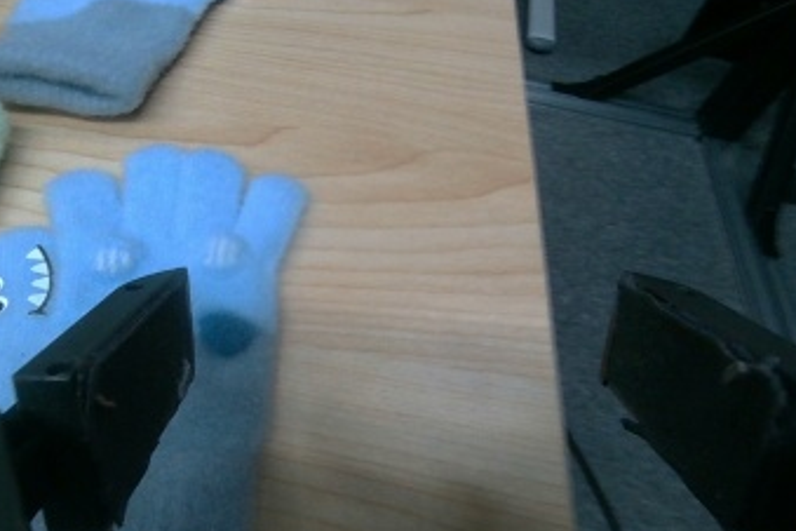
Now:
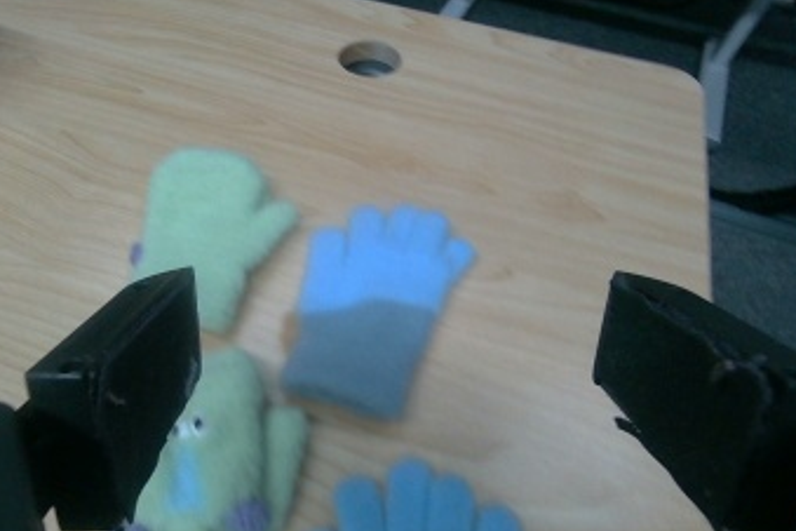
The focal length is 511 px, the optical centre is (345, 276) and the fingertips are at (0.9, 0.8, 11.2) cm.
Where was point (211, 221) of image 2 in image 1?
out of view
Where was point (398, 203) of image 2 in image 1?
out of view
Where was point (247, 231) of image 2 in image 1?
out of view
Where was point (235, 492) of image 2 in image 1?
out of view
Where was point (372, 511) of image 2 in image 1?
[100, 197]
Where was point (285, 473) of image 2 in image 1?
out of view
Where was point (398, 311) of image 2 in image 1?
[141, 7]
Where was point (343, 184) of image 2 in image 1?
out of view
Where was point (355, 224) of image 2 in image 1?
out of view
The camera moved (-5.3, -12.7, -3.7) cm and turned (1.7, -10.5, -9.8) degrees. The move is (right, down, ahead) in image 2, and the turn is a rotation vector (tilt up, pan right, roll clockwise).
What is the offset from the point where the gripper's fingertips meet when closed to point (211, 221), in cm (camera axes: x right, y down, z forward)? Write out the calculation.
Same point in image 1: out of view, so can't triangulate
Depth by eye ≈ 27.2 cm
Right of the camera = (x - centre x) × depth / focal length = (211 - 345) × 27.2 / 511 = -7.1 cm
Down from the camera = (y - centre y) × depth / focal length = (221 - 276) × 27.2 / 511 = -2.9 cm
From the fingertips = (right, down, depth) - fingertips = (-7.1, -2.9, 27.2) - (0.9, 0.8, 11.2) = (-8.0, -3.7, 16.0) cm
Between the fingers? no
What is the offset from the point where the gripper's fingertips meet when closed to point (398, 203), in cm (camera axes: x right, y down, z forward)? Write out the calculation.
Same point in image 1: out of view, so can't triangulate
Depth by eye ≈ 31.3 cm
Right of the camera = (x - centre x) × depth / focal length = (398 - 345) × 31.3 / 511 = 3.2 cm
Down from the camera = (y - centre y) × depth / focal length = (203 - 276) × 31.3 / 511 = -4.5 cm
From the fingertips = (right, down, depth) - fingertips = (3.2, -4.5, 31.3) - (0.9, 0.8, 11.2) = (2.3, -5.3, 20.1) cm
Between the fingers? no
